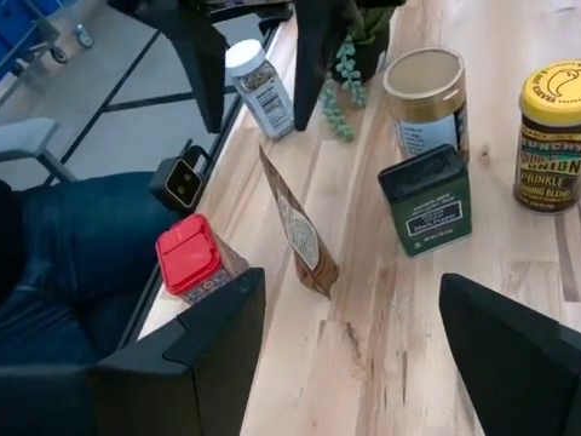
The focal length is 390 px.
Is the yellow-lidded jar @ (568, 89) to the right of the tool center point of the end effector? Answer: Yes
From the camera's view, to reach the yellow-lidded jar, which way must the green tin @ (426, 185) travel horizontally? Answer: Right
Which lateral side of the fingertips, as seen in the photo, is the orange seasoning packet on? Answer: Left
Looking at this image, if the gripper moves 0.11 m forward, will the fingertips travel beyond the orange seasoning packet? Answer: No
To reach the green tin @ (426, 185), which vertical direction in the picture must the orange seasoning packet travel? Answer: Up
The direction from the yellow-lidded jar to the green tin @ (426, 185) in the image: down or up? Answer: Down
